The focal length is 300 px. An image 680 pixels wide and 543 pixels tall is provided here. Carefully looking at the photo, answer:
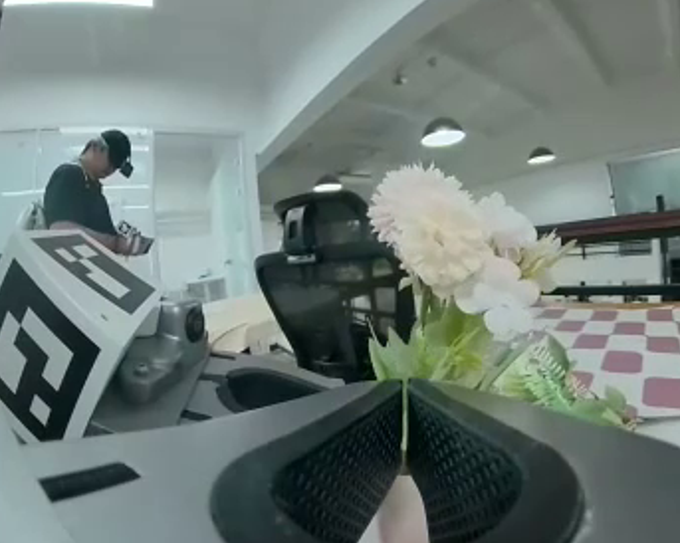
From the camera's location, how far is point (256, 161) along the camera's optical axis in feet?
10.840

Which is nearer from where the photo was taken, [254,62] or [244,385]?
[244,385]

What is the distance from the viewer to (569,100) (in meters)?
3.610

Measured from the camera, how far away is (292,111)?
236.4cm

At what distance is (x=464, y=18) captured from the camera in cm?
229.6

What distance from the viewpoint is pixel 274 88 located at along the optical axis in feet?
8.925

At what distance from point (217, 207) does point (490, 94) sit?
4091 millimetres

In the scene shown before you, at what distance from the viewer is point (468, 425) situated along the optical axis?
74 millimetres

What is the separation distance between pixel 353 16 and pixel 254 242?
2383mm

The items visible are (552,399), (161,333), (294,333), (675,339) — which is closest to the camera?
(161,333)

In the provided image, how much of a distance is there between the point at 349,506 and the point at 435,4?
168.2 centimetres

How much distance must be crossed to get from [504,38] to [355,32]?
244.1 centimetres

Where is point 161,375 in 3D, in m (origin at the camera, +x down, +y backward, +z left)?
(0.046, -0.126, 0.079)

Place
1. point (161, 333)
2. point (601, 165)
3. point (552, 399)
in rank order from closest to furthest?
point (161, 333) → point (552, 399) → point (601, 165)

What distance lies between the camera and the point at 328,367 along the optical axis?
931 millimetres

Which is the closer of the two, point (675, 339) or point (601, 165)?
point (675, 339)

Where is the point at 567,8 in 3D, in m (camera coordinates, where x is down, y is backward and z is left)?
(-2.857, -1.886, -2.358)

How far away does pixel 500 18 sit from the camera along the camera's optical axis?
2234 millimetres

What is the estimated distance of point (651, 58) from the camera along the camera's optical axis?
7.003 ft

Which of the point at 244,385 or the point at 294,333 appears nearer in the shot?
the point at 244,385

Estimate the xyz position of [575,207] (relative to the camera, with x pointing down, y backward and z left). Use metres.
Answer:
(-1.128, -4.386, -4.362)

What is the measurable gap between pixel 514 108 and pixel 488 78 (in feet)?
3.813

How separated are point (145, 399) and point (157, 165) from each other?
3682mm
